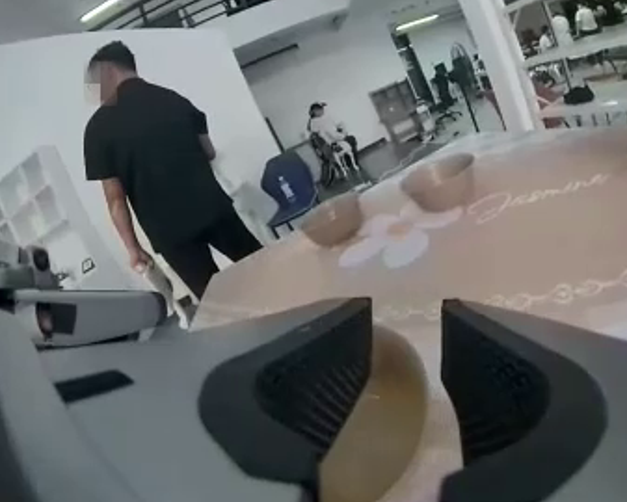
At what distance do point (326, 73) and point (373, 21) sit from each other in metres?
1.468

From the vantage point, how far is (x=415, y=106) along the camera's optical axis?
472.3 cm

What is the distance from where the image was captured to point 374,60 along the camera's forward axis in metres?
4.456

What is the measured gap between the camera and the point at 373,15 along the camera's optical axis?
408.6 cm

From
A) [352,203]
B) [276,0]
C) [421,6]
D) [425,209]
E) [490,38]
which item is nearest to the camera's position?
[425,209]

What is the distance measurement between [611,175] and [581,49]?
1.828 m

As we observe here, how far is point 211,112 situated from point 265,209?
37.81 inches

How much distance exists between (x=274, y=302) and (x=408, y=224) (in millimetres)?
212

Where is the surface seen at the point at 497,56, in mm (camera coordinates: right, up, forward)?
(1267, 1356, 1372)

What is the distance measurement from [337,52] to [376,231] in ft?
17.411

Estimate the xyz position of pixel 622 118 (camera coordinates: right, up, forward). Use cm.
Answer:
(285.0, 106.0, 138.3)

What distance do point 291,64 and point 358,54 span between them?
51.27 inches

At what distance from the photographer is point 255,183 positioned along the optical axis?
2517mm

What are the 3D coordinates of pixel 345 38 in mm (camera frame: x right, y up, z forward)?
(359, 3884, 4254)

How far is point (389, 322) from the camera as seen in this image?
252 mm

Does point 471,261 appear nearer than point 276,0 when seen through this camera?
Yes

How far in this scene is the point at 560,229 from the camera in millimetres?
195

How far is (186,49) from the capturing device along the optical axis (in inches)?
81.44

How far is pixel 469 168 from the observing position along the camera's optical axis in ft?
0.988

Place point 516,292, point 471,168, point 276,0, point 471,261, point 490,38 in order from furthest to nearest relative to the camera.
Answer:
1. point 276,0
2. point 490,38
3. point 471,168
4. point 471,261
5. point 516,292

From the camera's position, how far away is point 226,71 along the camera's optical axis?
2.199m

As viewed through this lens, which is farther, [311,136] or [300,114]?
[300,114]
